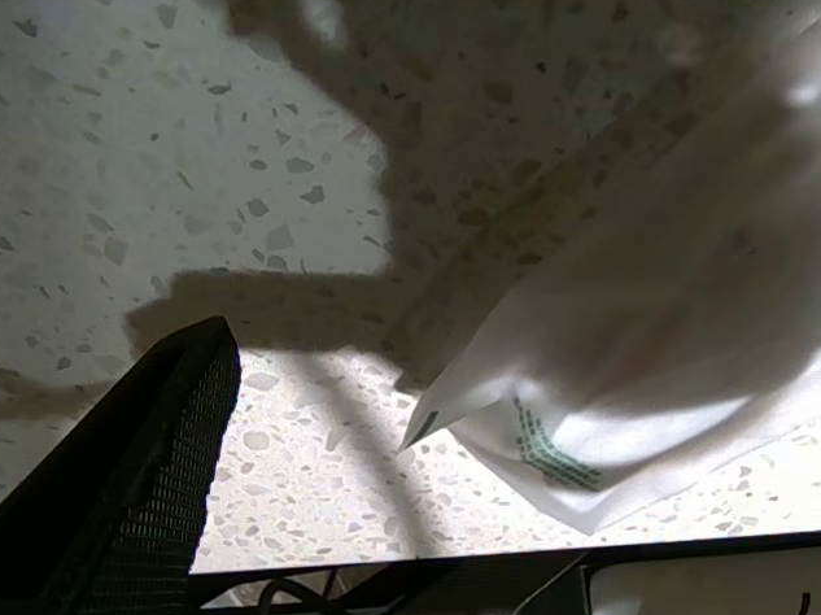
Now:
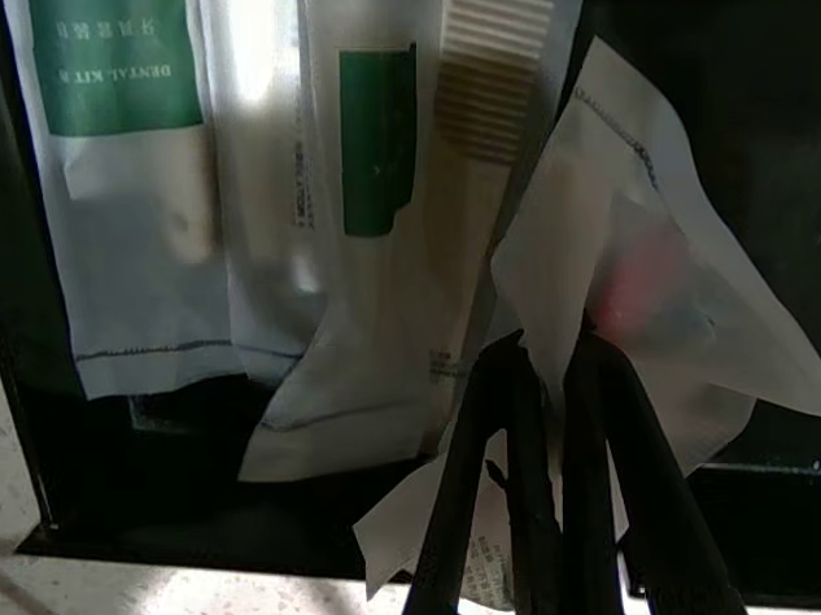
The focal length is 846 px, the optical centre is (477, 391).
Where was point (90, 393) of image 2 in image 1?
out of view
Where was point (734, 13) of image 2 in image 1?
out of view
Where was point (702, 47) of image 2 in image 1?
out of view
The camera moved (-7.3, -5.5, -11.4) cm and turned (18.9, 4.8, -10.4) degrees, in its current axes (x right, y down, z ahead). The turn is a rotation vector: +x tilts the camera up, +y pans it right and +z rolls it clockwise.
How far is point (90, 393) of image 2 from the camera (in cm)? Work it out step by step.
Match in image 1: out of view, so can't triangulate
Depth by eye ≈ 18.8 cm
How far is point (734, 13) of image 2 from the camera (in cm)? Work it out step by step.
Match in image 1: out of view, so can't triangulate
Depth by eye ≈ 15.8 cm
